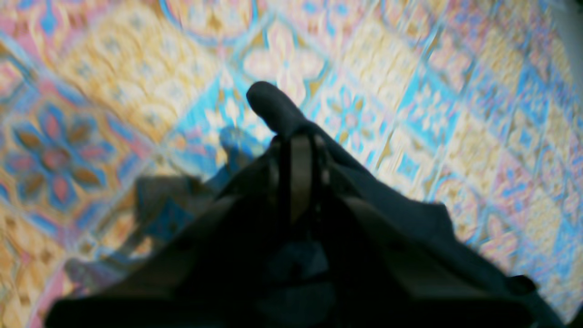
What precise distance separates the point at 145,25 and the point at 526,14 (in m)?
0.616

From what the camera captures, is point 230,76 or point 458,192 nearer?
point 230,76

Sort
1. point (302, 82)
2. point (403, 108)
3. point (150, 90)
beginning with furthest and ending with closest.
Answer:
point (403, 108)
point (302, 82)
point (150, 90)

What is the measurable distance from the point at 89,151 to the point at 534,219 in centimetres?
55.6

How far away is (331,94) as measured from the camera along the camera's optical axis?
26.4 cm

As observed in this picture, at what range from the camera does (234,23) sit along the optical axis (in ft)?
0.765

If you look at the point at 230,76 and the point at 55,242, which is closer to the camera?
the point at 55,242

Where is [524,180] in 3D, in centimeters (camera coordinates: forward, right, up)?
(37.5, 35.0, -2.1)

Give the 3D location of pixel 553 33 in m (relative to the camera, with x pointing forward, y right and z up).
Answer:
(0.470, 0.501, 0.258)

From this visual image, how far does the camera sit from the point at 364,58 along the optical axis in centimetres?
28.8

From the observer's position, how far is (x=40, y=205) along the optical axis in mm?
162

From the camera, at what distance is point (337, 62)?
273 millimetres

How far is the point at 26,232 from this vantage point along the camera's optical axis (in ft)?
0.514

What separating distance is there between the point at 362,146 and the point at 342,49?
0.111m

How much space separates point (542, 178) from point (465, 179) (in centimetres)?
18.5

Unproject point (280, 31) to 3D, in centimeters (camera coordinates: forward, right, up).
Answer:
(25.1, -1.6, 13.7)

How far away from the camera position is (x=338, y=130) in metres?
0.261

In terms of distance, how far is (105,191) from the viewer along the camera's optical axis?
17.6 centimetres

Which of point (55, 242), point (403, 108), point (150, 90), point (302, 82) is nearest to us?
point (55, 242)

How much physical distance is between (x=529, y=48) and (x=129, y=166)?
62.3 centimetres

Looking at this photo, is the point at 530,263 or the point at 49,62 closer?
the point at 49,62

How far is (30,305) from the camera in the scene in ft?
0.498

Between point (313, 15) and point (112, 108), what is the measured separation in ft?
0.704
